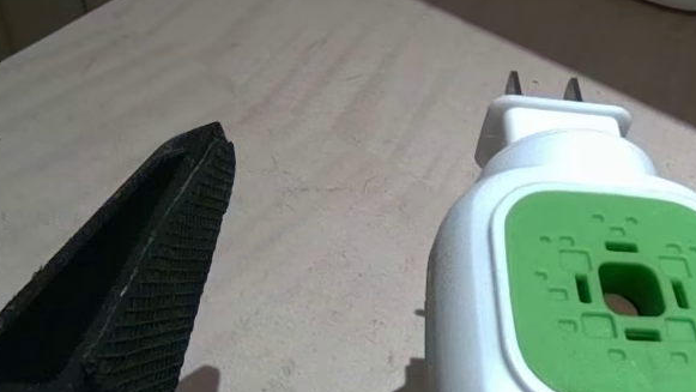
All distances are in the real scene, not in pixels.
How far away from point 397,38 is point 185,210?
0.18m

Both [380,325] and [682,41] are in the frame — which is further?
[682,41]

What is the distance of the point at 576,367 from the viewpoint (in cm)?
9.1

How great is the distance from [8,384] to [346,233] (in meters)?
0.14

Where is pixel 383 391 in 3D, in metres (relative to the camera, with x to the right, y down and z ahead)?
(0.009, 0.044, 0.178)

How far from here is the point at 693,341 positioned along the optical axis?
0.10m

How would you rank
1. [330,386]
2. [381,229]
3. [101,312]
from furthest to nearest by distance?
[381,229], [330,386], [101,312]

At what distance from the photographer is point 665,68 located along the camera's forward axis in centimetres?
27.3

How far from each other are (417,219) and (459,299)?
113 mm

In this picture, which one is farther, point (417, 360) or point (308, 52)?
point (308, 52)

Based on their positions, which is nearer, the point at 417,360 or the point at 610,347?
the point at 610,347

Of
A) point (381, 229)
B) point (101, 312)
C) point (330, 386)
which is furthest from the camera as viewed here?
point (381, 229)

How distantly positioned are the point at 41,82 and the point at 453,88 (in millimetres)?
126

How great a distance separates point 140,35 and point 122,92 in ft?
0.09

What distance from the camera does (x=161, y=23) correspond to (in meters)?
0.27

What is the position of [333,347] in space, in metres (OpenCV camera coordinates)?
(-0.003, 0.035, 0.185)

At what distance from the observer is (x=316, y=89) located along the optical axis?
250 millimetres

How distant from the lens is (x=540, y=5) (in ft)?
0.97

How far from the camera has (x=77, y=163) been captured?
223 mm

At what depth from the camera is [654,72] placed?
0.27m

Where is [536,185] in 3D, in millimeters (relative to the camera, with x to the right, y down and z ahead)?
(28, -2, 112)

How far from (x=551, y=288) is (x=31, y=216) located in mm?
153

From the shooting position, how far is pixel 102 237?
3.66 inches
